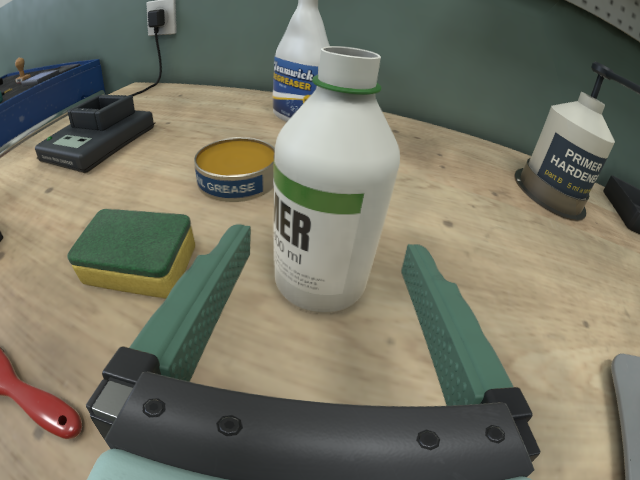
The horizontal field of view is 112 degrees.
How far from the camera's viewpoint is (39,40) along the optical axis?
0.630m

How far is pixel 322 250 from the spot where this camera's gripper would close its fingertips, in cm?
1.8

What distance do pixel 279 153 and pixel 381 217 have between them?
0.068 metres

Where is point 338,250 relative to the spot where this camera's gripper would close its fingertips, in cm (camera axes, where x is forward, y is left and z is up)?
(1.7, -0.6, -0.1)

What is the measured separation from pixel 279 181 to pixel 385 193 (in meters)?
0.058

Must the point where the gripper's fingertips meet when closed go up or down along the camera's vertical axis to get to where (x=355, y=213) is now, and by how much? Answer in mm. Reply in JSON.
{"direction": "up", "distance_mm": 19}

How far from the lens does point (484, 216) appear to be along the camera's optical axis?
345 mm

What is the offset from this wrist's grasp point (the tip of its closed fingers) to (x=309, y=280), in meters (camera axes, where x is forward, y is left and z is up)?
(0.037, 0.011, -0.021)

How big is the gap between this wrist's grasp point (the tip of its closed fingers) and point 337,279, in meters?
0.041

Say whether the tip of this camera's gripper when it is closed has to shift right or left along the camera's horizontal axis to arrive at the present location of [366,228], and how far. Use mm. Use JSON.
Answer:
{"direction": "right", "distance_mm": 22}

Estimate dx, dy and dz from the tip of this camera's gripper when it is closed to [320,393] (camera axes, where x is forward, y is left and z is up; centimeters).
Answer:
(1.8, 0.4, -9.0)

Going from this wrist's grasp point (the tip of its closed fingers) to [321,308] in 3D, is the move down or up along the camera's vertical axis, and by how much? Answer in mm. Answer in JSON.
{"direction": "down", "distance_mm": 43}

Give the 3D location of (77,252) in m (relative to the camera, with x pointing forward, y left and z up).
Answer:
(0.206, 0.189, -0.010)

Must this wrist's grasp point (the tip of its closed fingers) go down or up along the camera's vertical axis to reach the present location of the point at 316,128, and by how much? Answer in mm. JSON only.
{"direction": "up", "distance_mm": 59}

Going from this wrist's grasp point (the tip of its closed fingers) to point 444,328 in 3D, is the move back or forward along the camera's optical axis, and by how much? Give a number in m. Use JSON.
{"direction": "back", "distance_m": 0.064}

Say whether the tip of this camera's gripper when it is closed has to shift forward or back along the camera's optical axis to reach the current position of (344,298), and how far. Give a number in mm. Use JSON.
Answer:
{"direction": "forward", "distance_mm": 53}

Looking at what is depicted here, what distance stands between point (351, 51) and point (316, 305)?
16.2 cm

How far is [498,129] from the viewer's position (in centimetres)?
51.8

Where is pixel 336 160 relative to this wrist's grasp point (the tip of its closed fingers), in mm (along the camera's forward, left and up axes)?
(-17, -4, 42)

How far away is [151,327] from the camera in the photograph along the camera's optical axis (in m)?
0.085
